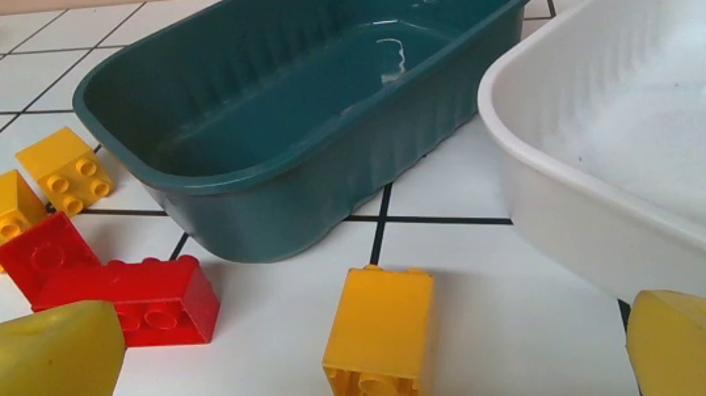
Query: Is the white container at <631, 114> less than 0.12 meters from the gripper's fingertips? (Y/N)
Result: N
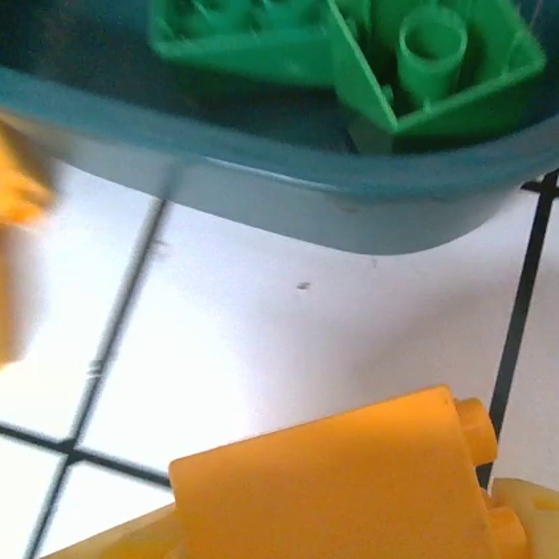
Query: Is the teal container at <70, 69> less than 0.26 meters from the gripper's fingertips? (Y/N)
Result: Y
